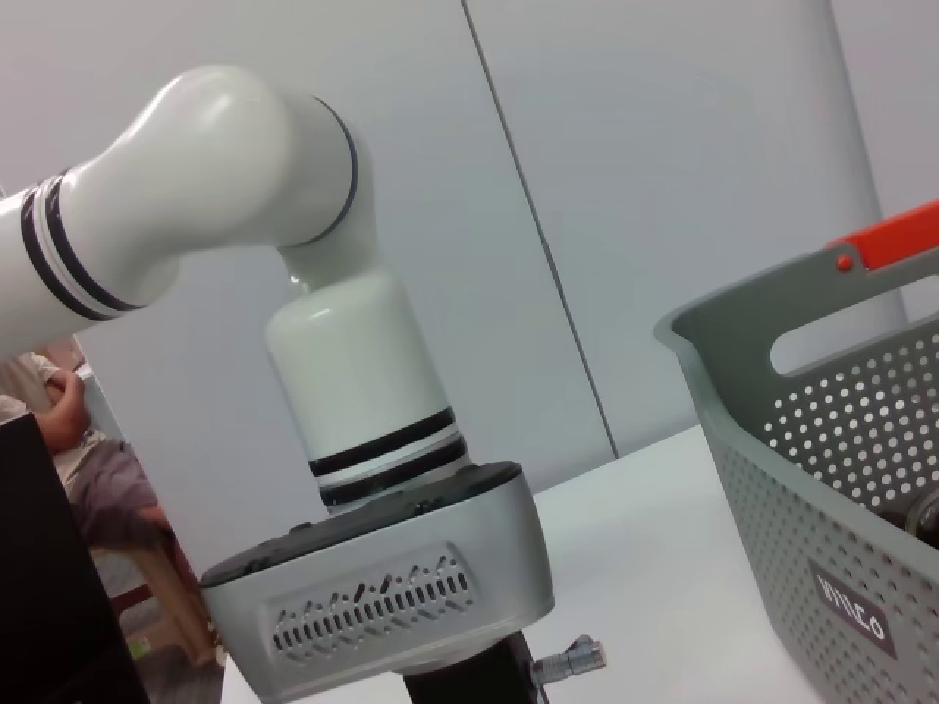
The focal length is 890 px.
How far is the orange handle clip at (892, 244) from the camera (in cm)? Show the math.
True size ≈ 2.6 cm
Endpoints: (883, 220), (898, 261)
Size in the image = √((898 − 883)² + (261 − 220)²) = 44 px
Distance from the camera = focal length × true size / size in the image = 890 × 2.6 / 44 = 52.6 cm
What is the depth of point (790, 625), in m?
0.456
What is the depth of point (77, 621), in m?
0.769
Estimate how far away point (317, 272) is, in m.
0.350
